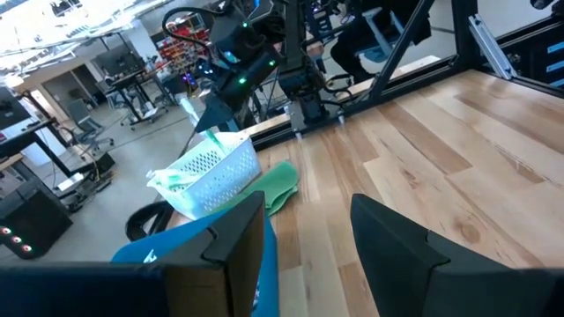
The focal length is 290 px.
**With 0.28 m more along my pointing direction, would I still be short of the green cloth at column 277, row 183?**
yes

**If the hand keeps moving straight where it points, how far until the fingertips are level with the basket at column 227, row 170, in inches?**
16 in more.

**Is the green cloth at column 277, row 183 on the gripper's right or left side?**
My answer: left.

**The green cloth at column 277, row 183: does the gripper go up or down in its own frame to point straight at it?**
Move down.

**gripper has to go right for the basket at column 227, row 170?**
no

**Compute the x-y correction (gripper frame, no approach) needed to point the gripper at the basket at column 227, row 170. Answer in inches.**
Go 5 in left and 6 in down.

